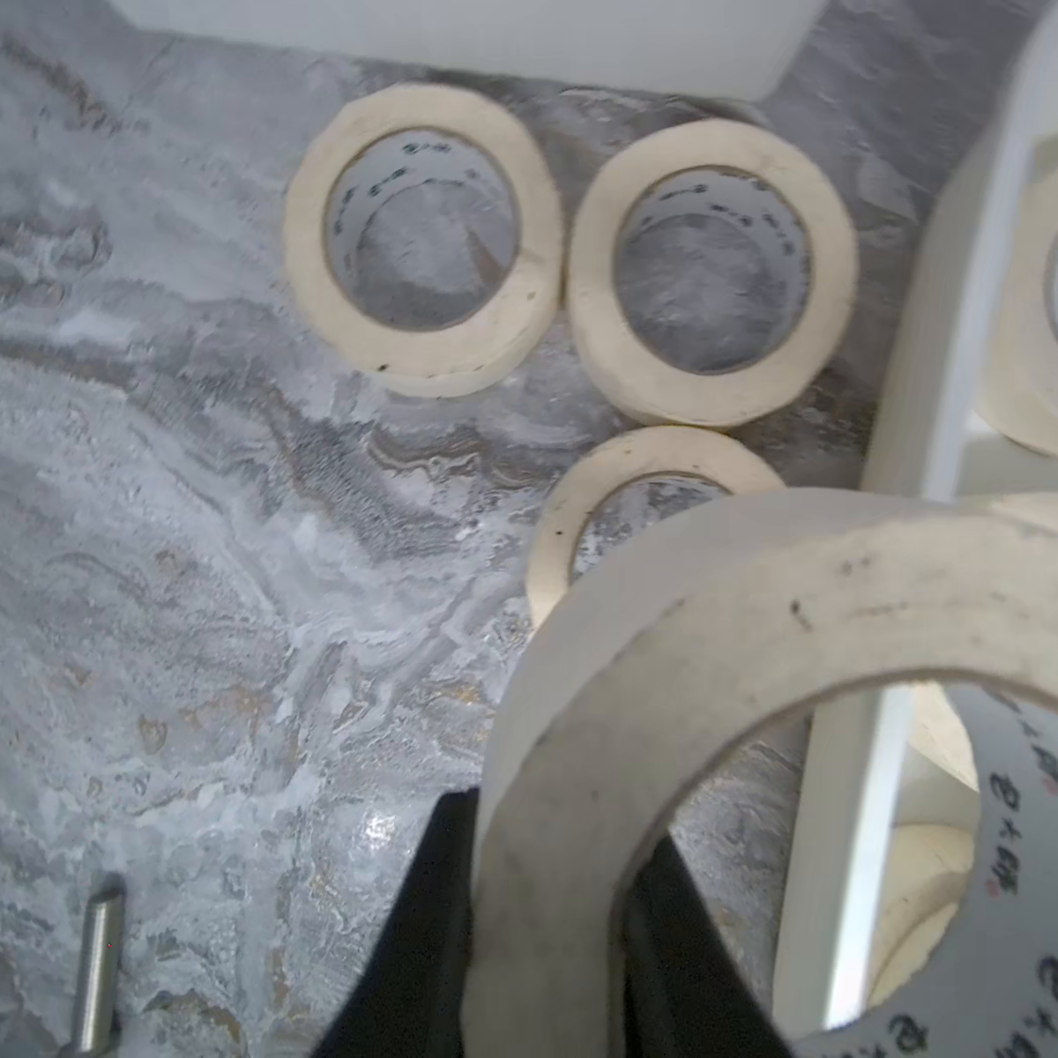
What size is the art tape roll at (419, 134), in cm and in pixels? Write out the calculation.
Physical size ≈ 12.0 cm
Edge pixels: (418, 395), (426, 85)
Size in the image = √((426 − 418)² + (395 − 85)²) = 310 px
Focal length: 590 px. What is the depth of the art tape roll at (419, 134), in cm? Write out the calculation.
Depth = focal length × physical size ÷ size in the image = 590 × 12.0 ÷ 310 = 22.8 cm
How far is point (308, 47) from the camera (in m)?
0.273
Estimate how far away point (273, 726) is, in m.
0.264
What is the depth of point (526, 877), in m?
0.069
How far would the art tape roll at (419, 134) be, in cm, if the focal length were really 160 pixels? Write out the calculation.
Depth = focal length × physical size ÷ size in the image = 160 × 12.0 ÷ 310 = 6.2 cm
